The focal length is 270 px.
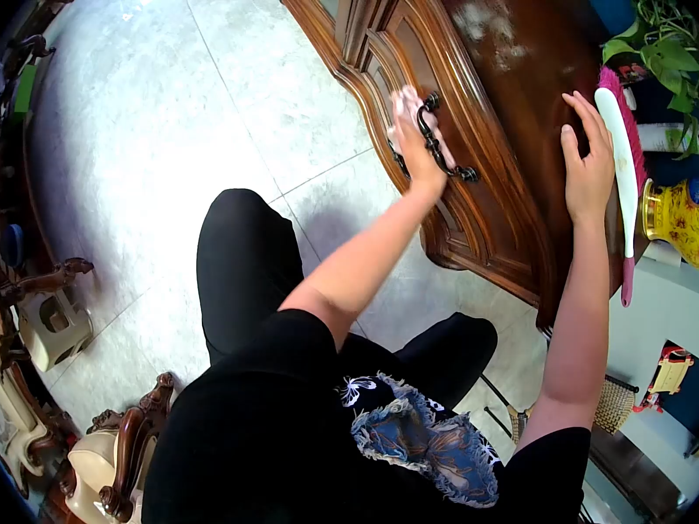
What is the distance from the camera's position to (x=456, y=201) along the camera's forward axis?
457mm

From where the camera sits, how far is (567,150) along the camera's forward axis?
0.657ft

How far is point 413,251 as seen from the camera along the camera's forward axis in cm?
76.2

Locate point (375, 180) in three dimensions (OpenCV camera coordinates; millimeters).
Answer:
(70, -223, 708)

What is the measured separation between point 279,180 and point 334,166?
15.3cm

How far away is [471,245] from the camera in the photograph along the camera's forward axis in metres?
0.492

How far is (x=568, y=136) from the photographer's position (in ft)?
0.645

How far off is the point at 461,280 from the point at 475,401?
2.026 ft

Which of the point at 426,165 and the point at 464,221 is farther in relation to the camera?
the point at 464,221

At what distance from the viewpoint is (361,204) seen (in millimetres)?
721

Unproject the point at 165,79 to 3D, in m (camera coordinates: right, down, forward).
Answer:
(-0.576, -0.559, 0.532)

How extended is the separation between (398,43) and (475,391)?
1.218 m

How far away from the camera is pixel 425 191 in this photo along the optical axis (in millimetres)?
365

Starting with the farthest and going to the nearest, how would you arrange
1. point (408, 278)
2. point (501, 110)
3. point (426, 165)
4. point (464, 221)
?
point (408, 278)
point (464, 221)
point (426, 165)
point (501, 110)

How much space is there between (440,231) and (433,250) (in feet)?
0.202

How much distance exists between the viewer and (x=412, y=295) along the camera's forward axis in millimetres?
804

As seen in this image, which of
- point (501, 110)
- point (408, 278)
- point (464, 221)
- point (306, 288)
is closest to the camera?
point (501, 110)

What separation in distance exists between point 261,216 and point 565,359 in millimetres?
474

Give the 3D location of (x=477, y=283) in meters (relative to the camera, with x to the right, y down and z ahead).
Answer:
(0.432, 0.072, 0.837)

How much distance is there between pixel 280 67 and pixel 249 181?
1.132 ft

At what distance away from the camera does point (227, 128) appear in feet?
2.031

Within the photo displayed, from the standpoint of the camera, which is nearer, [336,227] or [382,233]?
[382,233]

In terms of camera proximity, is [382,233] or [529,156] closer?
[529,156]
